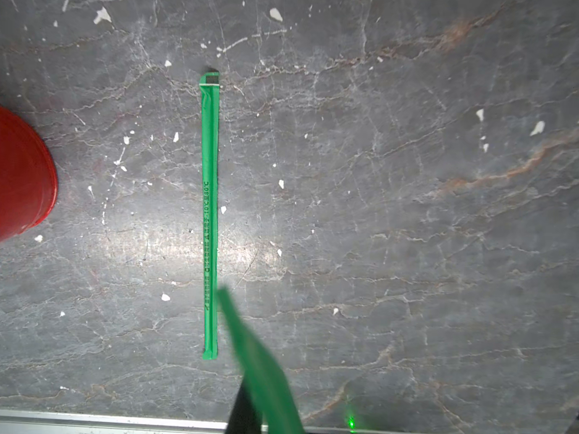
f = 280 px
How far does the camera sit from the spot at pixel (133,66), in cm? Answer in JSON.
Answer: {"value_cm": 18.6}
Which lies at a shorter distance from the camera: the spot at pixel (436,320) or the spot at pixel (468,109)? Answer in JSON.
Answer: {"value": "spot at pixel (468,109)"}
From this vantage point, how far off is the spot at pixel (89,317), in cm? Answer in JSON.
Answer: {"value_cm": 25.0}
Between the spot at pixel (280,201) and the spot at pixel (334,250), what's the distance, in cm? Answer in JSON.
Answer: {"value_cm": 6.4}
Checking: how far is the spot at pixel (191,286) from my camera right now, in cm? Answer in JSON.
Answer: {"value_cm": 24.8}
